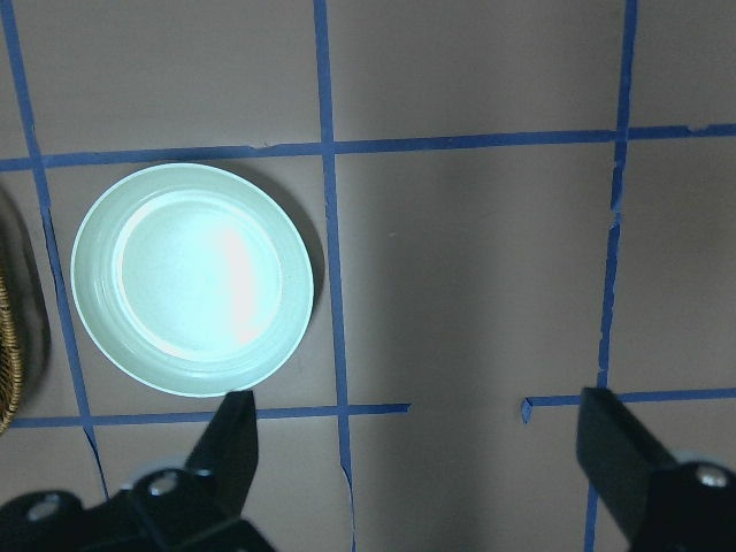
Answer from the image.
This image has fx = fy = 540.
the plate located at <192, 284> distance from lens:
464 mm.
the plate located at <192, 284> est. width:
198 mm.
